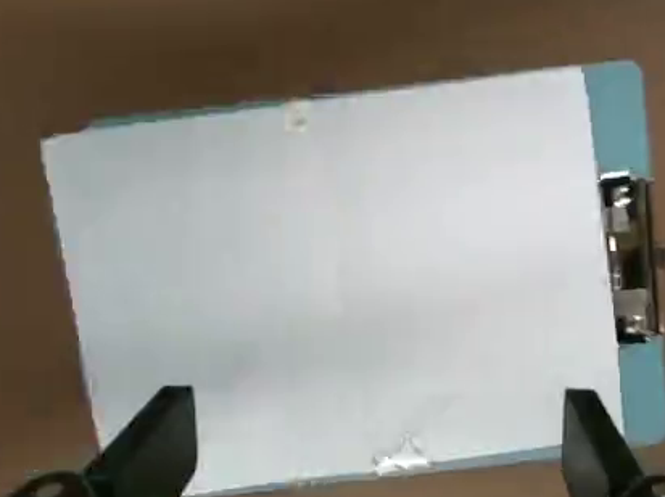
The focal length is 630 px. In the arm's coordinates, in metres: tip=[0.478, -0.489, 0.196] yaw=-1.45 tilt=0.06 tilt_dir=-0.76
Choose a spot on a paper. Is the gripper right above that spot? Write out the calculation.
Paper: at (369, 274)
Going straight down, the gripper lands at: (390, 256)
Gap right in the picture ≈ -0.011 m
Gap up in the picture ≈ -0.011 m
Picture right, in the arm's axes = (cos(yaw), sin(yaw)) = (cos(-1.45), sin(-1.45)) = (0.121, -0.993)
Picture up, in the arm's axes = (-sin(yaw), cos(yaw)) = (0.993, 0.121)
Move = gap right × picture right + gap up × picture up = -0.011 × (0.121, -0.993) + (-0.011) × (0.993, 0.121) = (-0.012, 0.010) m
Target = tip + move = (0.478, -0.489) + (-0.012, 0.010) = (0.466, -0.479) m
Distance to move = √((-0.012)² + 0.010²) = 0.016 m
Lined up (within 0.02 m)? 0.016 < 0.02, so yes
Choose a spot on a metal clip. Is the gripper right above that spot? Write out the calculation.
Metal clip: at (633, 254)
Going straight down, the gripper lands at: (390, 256)
Gap right in the picture ≈ 0.136 m
Gap up in the picture ≈ 0.001 m
Picture right, in the arm's axes = (cos(yaw), sin(yaw)) = (cos(-1.45), sin(-1.45)) = (0.121, -0.993)
Picture up, in the arm's axes = (-sin(yaw), cos(yaw)) = (0.993, 0.121)
Move = gap right × picture right + gap up × picture up = 0.136 × (0.121, -0.993) + 0.001 × (0.993, 0.121) = (0.017, -0.135) m
Target = tip + move = (0.478, -0.489) + (0.017, -0.135) = (0.495, -0.624) m
Distance to move = √(0.017² + (-0.135)²) = 0.136 m
Lined up (within 0.02 m)? 0.136 ≥ 0.02, so no
